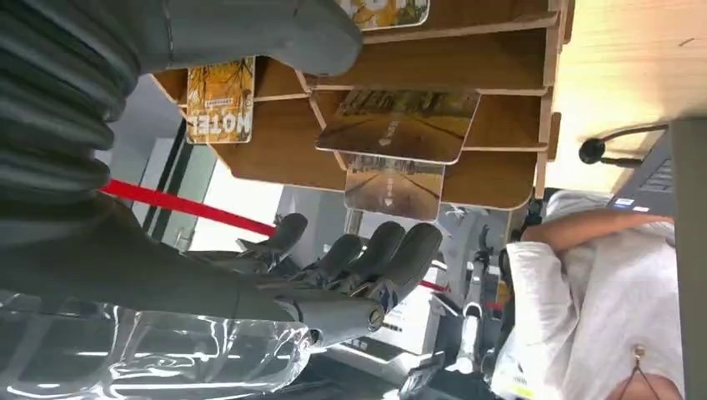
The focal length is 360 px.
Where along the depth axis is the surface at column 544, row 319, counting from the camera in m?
0.712m.
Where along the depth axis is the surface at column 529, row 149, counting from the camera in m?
0.146m.
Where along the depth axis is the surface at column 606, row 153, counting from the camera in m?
0.381m.
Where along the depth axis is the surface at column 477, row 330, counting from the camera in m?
1.940m.
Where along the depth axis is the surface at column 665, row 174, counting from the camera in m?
0.374m.
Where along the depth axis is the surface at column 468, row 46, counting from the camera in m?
0.143m.
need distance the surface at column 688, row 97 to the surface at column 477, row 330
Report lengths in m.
1.884m.
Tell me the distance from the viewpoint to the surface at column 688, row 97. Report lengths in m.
0.270m.
